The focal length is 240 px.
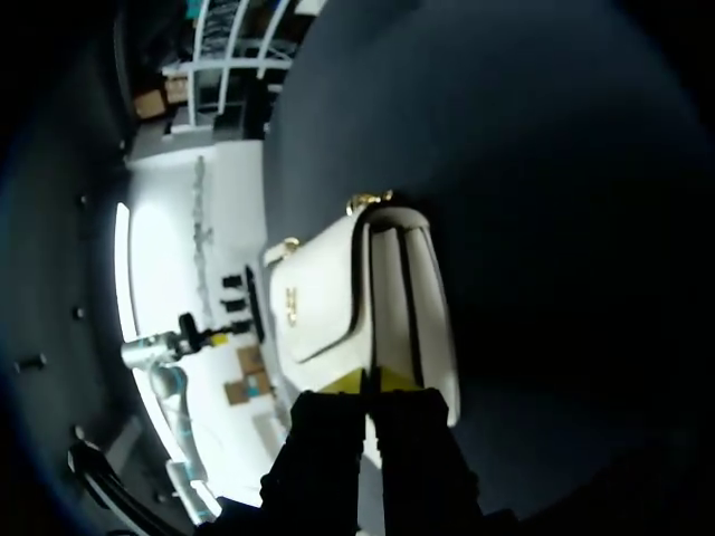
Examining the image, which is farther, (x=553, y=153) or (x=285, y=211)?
(x=285, y=211)

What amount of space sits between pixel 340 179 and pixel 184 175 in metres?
3.179

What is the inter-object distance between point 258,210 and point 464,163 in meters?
0.591

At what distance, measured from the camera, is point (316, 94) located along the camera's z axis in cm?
22.6

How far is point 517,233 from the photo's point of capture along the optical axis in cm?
8.4

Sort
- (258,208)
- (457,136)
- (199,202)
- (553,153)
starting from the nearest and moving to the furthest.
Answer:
(553,153)
(457,136)
(258,208)
(199,202)

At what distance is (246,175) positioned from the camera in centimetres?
54.4

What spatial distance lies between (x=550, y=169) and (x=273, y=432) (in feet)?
10.789

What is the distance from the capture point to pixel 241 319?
6.601 ft

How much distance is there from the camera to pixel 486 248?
0.098 meters

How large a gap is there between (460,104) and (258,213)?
0.591m

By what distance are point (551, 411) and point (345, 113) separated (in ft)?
0.849

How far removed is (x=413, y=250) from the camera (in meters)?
0.127

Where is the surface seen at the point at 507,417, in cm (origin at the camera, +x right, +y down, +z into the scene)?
(7.2, 7.2, 9.2)

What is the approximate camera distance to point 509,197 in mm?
83

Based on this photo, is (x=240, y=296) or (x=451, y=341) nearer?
(x=451, y=341)

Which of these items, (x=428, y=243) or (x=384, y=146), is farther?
(x=384, y=146)

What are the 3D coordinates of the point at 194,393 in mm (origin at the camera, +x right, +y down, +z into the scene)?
(-1981, 1315, 1927)

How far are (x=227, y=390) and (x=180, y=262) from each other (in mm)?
1524

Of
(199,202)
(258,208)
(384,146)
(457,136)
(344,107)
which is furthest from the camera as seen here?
(199,202)

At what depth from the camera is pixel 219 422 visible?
6.599 ft

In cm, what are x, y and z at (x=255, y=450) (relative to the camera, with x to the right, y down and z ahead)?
(-143.8, 218.1, 216.0)

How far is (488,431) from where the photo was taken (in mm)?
102
